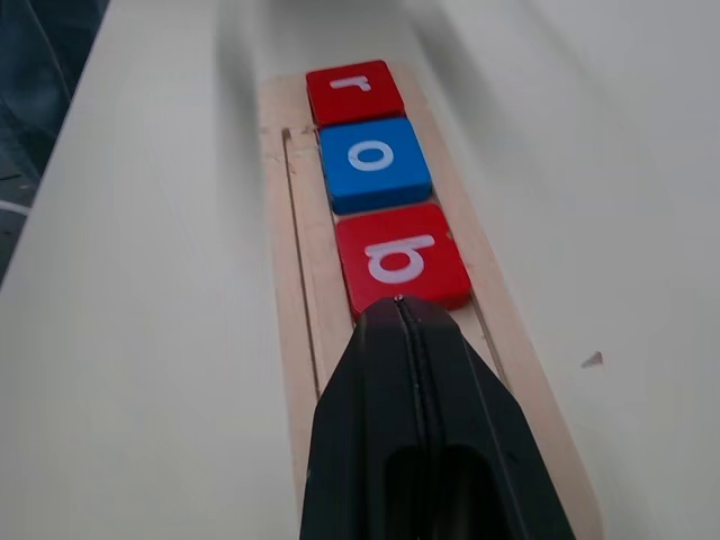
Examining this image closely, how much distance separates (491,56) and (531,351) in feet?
0.451

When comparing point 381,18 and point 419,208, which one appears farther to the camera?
point 381,18

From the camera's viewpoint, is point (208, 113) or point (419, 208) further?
point (208, 113)

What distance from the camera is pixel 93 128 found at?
0.587ft

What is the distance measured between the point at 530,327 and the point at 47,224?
0.536ft

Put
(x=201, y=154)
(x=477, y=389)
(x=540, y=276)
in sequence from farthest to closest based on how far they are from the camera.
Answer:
(x=201, y=154) > (x=540, y=276) > (x=477, y=389)

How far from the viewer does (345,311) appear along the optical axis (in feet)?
0.395

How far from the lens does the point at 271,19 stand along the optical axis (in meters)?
0.214

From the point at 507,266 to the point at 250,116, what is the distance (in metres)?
0.115

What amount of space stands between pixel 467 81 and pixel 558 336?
11.5 centimetres

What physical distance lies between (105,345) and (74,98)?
0.125 meters

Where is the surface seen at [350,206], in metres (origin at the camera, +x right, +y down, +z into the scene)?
(-0.001, -0.020, 0.136)

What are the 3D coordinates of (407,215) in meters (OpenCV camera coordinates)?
(0.016, -0.016, 0.130)

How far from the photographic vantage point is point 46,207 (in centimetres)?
15.8

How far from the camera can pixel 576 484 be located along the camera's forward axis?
0.101 m

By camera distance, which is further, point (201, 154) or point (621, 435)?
point (201, 154)

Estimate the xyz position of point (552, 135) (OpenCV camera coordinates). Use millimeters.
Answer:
(75, -51, 166)

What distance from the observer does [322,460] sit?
0.062 m

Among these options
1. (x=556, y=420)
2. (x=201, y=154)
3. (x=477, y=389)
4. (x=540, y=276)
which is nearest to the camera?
(x=477, y=389)

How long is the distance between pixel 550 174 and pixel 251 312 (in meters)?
0.113

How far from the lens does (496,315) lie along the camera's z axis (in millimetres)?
123

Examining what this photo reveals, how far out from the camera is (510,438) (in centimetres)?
6.2

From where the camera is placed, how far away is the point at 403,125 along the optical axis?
14.9 centimetres
